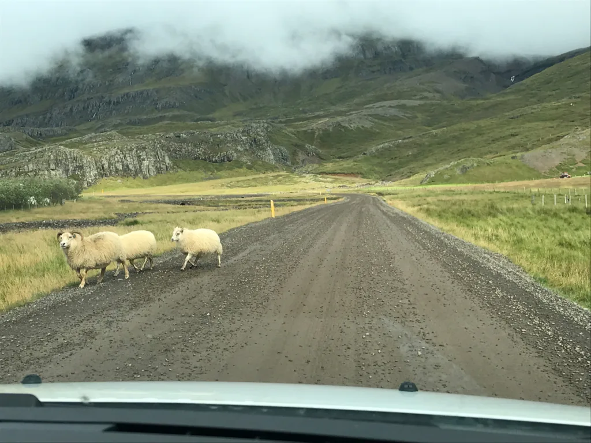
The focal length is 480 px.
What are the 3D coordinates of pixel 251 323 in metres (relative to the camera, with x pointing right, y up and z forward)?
(-0.75, -1.75, 8.13)

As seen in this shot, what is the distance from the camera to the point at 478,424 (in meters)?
2.37

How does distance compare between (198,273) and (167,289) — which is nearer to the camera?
(167,289)

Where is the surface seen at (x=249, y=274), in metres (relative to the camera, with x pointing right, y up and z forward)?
(-1.22, -1.41, 12.72)

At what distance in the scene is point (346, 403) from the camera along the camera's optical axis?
9.27 feet

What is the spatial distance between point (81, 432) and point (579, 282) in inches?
441

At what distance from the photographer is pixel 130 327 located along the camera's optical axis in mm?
7965

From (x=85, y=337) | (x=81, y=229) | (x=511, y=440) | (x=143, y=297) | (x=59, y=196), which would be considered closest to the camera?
(x=511, y=440)

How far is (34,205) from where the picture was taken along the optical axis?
57531 millimetres

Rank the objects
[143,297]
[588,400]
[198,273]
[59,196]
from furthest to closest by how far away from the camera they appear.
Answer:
[59,196] → [198,273] → [143,297] → [588,400]

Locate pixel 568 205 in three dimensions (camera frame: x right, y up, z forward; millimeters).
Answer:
(22410, 1349, 39094)

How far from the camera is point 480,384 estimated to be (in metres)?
5.48

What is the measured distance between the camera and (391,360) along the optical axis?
6.36 m

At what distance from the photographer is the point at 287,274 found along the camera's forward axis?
12.5 metres

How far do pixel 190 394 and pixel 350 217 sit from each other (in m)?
30.3

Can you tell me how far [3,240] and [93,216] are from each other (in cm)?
2183

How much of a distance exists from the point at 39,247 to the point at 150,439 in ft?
63.5

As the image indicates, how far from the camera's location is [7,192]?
54094 millimetres

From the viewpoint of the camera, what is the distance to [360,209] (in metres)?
42.0

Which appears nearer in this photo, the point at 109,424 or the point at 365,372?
the point at 109,424

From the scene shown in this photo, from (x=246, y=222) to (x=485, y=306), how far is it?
73.9 ft

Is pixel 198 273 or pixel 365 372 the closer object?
pixel 365 372

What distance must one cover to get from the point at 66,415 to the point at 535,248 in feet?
56.1
